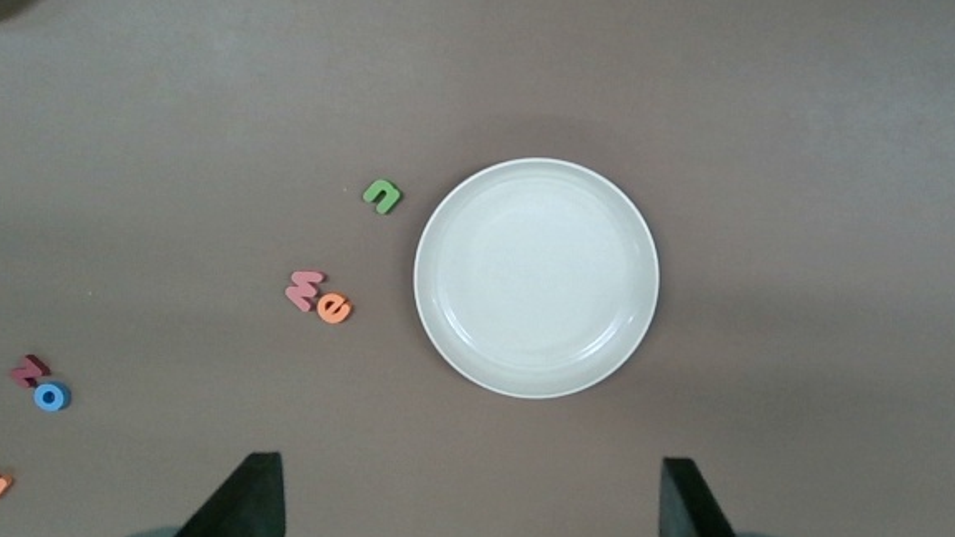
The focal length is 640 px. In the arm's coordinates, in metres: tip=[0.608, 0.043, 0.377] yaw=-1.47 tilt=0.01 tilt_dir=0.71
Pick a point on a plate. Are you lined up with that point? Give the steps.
Plate: at (536, 275)
Spot straight below the gripper: (505, 261)
Error right in the picture ~ 0.026 m
Error up in the picture ~ -0.013 m
Picture right, in the arm's axes = (cos(yaw), sin(yaw)) = (cos(-1.47), sin(-1.47)) = (0.101, -0.995)
Picture up, in the arm's axes = (-sin(yaw), cos(yaw)) = (0.995, 0.101)
Move = error right * picture right + error up * picture up = 0.026 * (0.101, -0.995) + (-0.013) * (0.995, 0.101) = (-0.010, -0.027) m
New position = tip + move = (0.608, 0.043) + (-0.010, -0.027) = (0.598, 0.016) m
Distance to move = sqrt((-0.010)**2 + (-0.027)**2) = 0.029 m
Lined up (within 0.02 m)? 0.029 >= 0.02, so no
